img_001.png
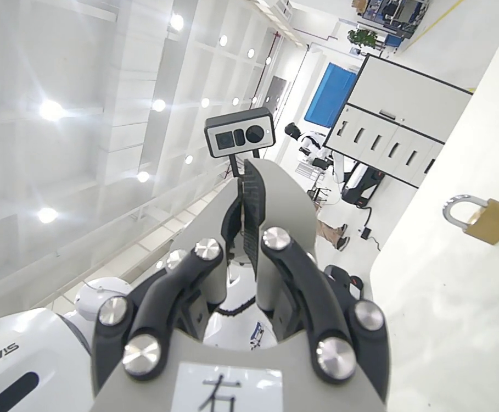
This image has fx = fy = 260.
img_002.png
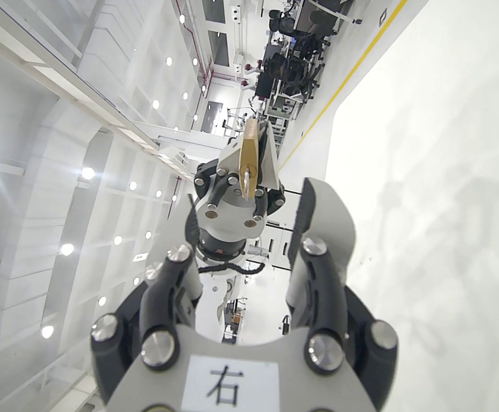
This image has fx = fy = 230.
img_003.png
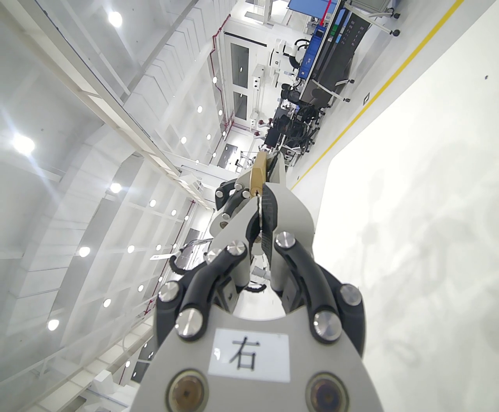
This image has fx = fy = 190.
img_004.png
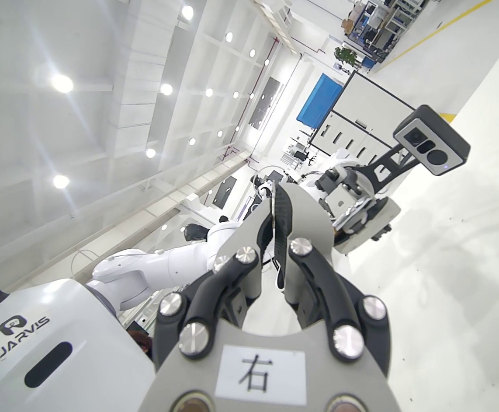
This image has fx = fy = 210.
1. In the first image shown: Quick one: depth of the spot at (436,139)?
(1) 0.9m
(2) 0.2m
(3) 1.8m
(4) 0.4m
(3) 1.8m
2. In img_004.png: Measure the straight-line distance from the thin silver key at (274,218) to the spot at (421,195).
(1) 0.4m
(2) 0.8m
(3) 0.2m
(1) 0.4m
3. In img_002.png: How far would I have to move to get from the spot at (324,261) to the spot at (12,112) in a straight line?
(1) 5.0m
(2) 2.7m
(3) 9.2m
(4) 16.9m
(1) 5.0m
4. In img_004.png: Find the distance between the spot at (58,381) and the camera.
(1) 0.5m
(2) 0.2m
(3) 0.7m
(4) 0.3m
(4) 0.3m
